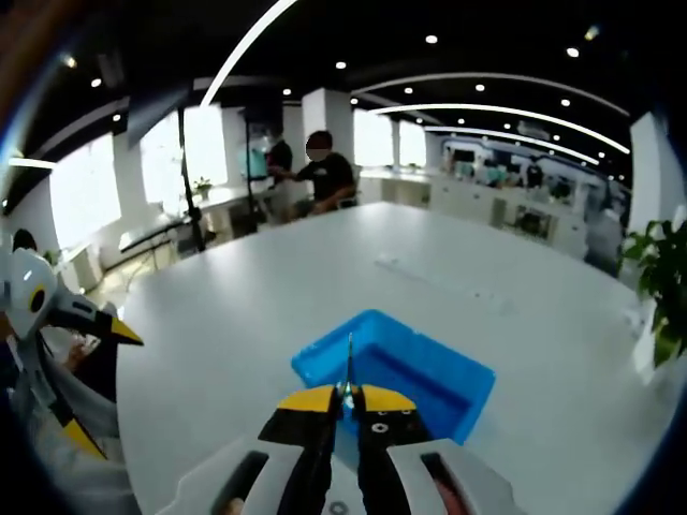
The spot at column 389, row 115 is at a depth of 4317 millimetres.
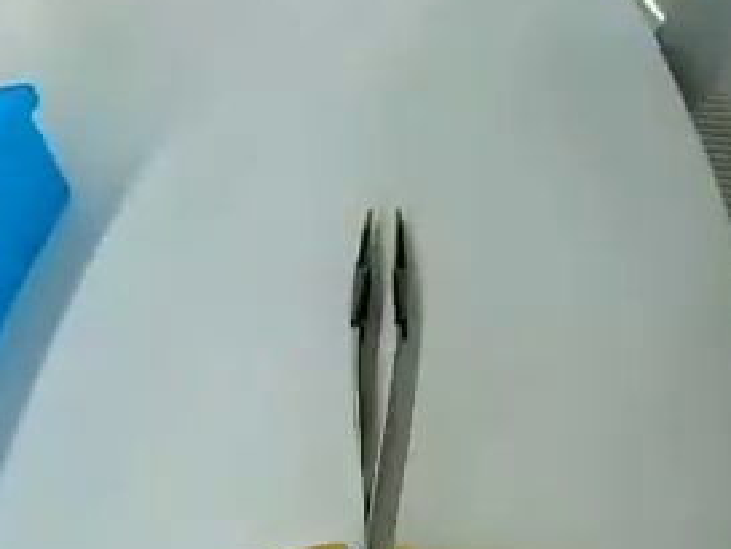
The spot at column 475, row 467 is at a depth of 137 millimetres.
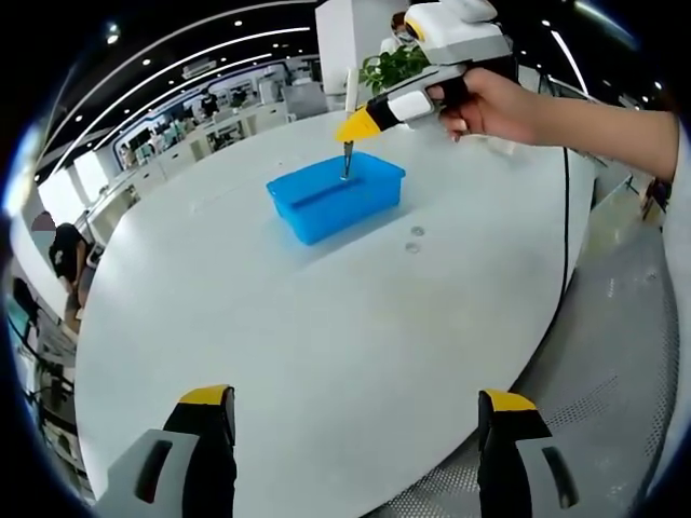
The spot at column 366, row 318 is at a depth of 212 millimetres.
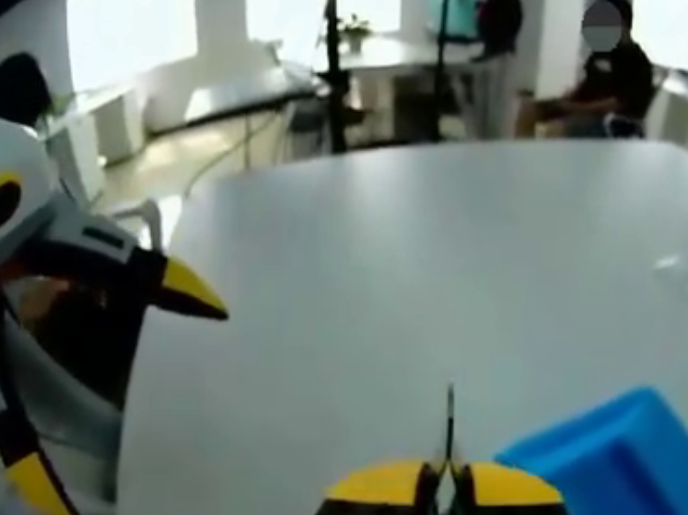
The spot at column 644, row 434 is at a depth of 183 millimetres.
